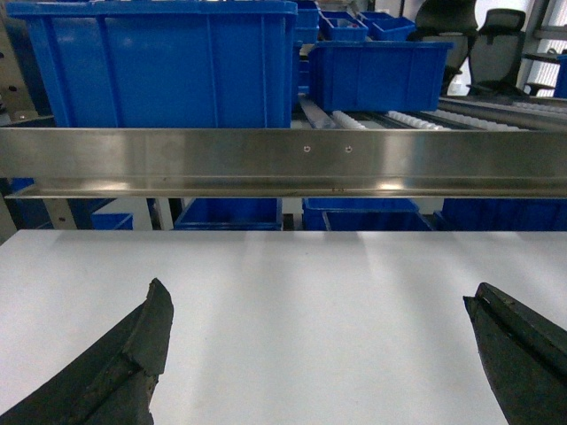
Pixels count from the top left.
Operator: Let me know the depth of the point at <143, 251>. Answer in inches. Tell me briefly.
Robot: 21.6 inches from the camera.
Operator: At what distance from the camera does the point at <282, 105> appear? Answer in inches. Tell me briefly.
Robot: Its depth is about 19.1 inches.
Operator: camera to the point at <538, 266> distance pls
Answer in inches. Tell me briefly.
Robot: About 20.9 inches from the camera.
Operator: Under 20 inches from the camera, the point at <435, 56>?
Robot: No.
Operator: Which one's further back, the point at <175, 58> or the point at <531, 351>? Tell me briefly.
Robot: The point at <175, 58>.
